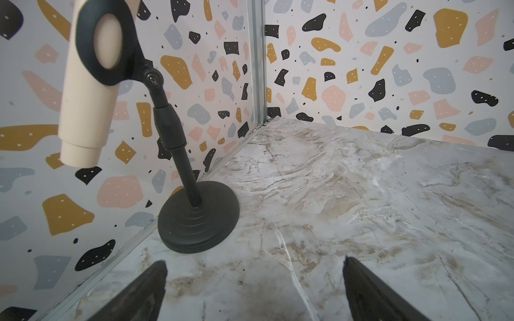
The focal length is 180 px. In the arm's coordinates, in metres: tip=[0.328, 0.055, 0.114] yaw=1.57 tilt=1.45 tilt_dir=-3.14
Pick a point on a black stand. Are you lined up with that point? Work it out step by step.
Black stand: at (199, 219)
Spot straight below the gripper: below the picture
Offset right in the picture ≈ -0.077 m
Offset up in the picture ≈ 0.110 m
Picture right, in the arm's axes = (cos(yaw), sin(yaw)) = (cos(1.57), sin(1.57)) = (0.001, 1.000)
Picture up, in the arm's axes = (-sin(yaw), cos(yaw)) = (-1.000, 0.001)
Move = offset right × picture right + offset up × picture up = -0.077 × (0.001, 1.000) + 0.110 × (-1.000, 0.001) = (-0.110, -0.077) m
Goal = tip + move = (0.328, 0.055) + (-0.110, -0.077) = (0.218, -0.022) m
Length of the move = √((-0.110)² + (-0.077)²) = 0.134 m
Lined up (within 0.02 m)? 0.134 ≥ 0.02, so no
